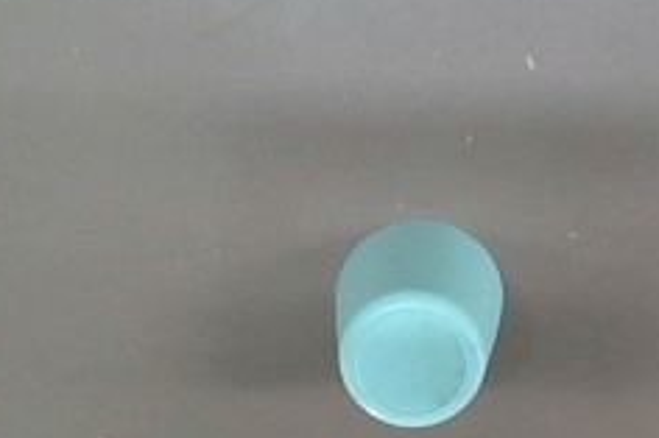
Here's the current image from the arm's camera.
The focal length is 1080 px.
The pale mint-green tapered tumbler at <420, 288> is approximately 66 millimeters in width.
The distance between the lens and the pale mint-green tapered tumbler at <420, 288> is 416 millimeters.
